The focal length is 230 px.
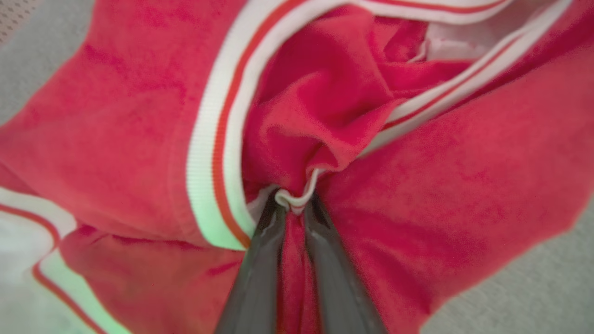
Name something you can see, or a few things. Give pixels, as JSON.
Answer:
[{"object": "garment", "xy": [380, 185]}]

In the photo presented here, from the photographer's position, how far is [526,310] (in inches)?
3.84

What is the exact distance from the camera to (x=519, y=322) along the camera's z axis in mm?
98

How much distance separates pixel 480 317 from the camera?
0.099 m
